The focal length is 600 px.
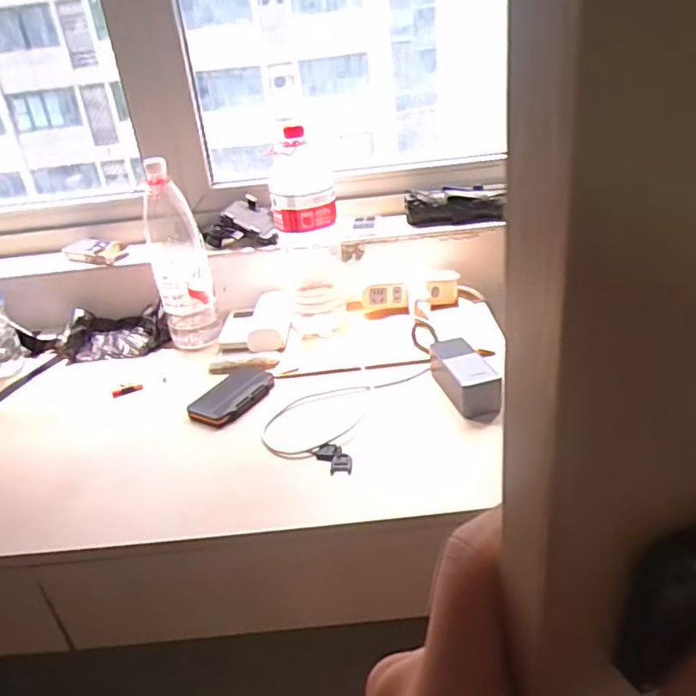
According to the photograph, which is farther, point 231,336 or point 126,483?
point 231,336

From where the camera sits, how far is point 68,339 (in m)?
1.056

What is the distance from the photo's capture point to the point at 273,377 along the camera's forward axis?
889 millimetres

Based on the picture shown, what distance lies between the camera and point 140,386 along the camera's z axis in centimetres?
94.3

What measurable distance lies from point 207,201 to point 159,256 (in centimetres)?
28.1

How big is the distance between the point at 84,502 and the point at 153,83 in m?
0.728

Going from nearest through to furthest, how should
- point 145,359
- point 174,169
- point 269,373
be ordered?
point 269,373, point 145,359, point 174,169

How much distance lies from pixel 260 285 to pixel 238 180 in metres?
0.231

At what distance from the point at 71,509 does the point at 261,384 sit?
11.46 inches

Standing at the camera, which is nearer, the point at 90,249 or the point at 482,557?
the point at 482,557

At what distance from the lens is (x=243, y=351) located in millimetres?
1000

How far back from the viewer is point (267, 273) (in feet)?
3.591

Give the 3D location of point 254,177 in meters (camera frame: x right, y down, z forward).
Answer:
(-0.187, -0.340, 1.189)

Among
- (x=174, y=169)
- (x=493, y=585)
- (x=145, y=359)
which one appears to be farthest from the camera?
(x=174, y=169)

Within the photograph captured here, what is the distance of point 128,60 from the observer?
1027mm

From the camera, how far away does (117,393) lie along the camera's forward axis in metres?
0.909

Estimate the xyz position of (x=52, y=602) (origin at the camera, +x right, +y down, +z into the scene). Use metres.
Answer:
(-0.340, 0.292, 0.685)

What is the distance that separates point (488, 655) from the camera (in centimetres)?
12.2

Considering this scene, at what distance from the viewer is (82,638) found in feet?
2.323

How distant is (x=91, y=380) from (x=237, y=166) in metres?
0.501

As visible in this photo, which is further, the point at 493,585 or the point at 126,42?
the point at 126,42

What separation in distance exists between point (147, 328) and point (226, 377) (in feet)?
0.804

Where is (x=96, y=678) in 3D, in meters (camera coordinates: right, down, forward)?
(-0.452, 0.594, 1.071)
